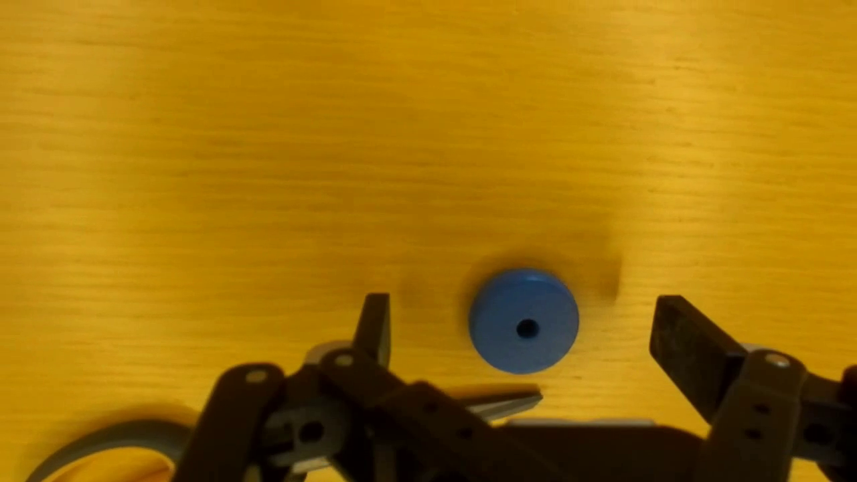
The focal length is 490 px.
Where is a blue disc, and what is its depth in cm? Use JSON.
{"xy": [525, 318], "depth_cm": 16.7}
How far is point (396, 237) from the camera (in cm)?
16.5
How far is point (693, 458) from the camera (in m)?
0.086
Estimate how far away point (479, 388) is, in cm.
18.6
